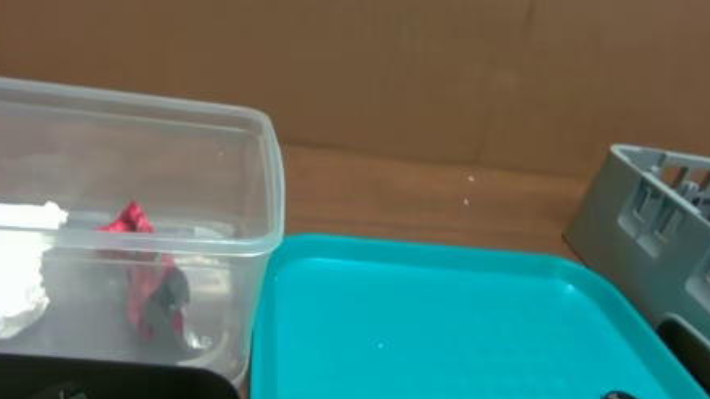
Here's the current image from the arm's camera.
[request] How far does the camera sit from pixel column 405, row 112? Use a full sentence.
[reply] Pixel column 405, row 112 sits 0.626 m from the camera.
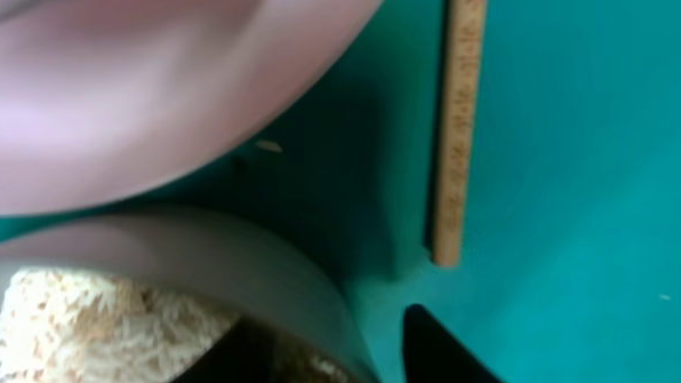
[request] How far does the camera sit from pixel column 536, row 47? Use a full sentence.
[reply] Pixel column 536, row 47 sits 0.087 m from the camera.
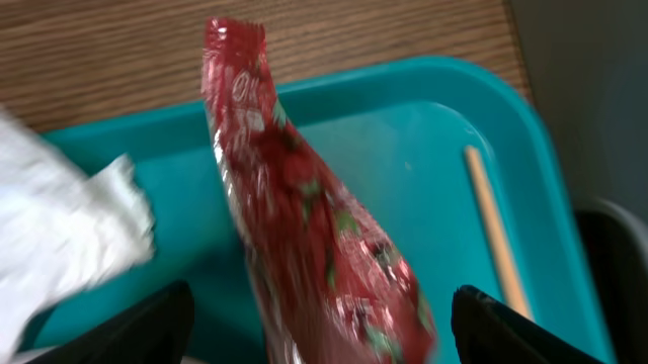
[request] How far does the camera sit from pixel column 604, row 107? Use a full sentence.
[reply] Pixel column 604, row 107 sits 0.122 m from the camera.
